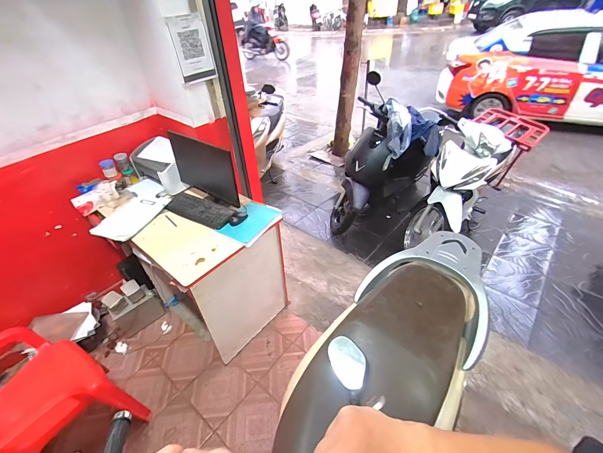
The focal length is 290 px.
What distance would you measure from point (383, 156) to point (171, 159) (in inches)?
60.27

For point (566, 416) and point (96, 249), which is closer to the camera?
point (566, 416)

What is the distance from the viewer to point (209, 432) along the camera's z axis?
1.369 m

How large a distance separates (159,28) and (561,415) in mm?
2640

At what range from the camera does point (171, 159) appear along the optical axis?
1.600 m

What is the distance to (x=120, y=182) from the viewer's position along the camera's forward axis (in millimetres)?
1674

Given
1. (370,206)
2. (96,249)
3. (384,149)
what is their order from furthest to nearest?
(370,206) → (384,149) → (96,249)

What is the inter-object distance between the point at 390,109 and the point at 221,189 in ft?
4.597

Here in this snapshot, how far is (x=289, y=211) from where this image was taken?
9.253 ft

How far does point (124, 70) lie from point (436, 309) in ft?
6.019

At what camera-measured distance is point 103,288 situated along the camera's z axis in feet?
6.099

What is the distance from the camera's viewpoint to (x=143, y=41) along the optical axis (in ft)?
4.815

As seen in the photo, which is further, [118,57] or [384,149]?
[384,149]

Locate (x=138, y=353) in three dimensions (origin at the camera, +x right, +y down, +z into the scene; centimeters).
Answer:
(-95.2, 74.4, 171.1)

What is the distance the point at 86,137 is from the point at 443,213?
2215mm

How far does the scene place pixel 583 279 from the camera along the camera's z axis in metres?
2.095

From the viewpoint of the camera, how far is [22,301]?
157.7 centimetres

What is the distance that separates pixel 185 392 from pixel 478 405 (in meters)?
1.471

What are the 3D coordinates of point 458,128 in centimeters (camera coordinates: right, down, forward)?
(103.5, -64.6, 193.3)

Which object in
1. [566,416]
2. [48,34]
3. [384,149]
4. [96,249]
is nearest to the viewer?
[48,34]

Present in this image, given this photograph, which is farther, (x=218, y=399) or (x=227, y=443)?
(x=218, y=399)

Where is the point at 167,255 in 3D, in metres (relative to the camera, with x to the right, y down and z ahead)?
(-0.571, 0.124, 1.243)

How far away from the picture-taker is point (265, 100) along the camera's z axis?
2.543 meters
